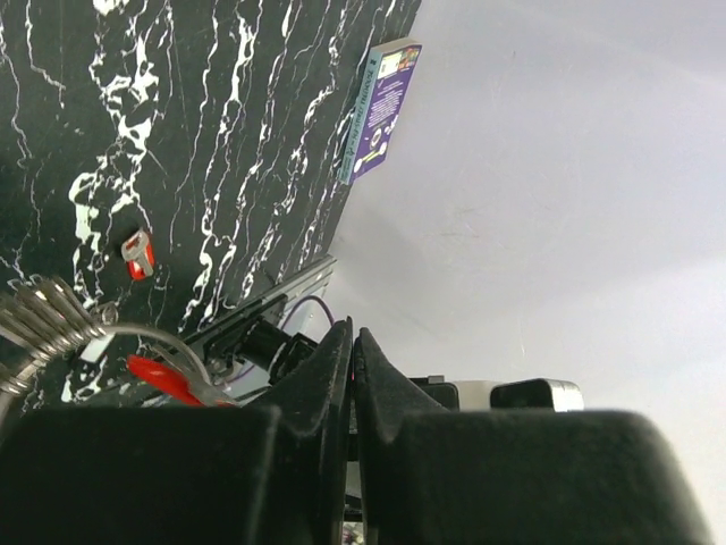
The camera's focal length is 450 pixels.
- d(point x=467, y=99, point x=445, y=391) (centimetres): 60.9
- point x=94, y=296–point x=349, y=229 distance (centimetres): 56.0
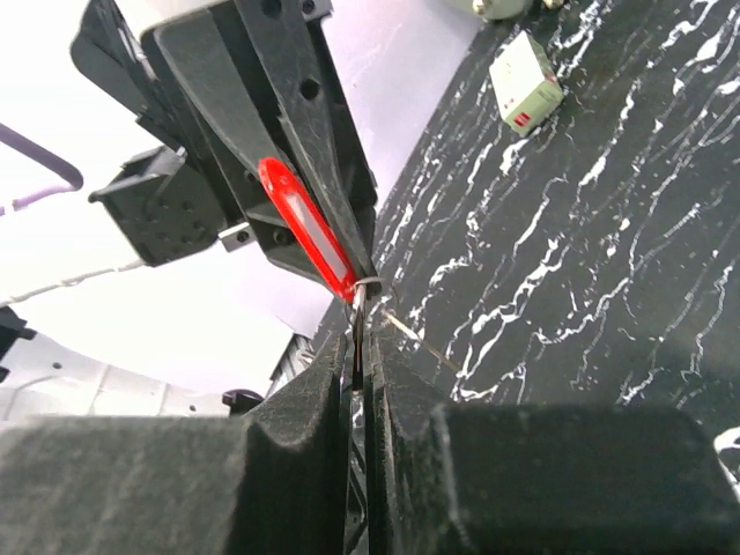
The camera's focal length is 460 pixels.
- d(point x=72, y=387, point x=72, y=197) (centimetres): 19.1
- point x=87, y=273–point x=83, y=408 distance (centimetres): 15.3
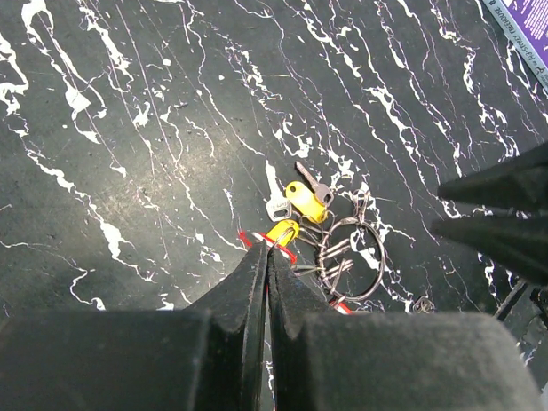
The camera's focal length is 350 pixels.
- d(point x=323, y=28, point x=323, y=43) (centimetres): 1.6
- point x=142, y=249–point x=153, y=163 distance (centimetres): 7.0
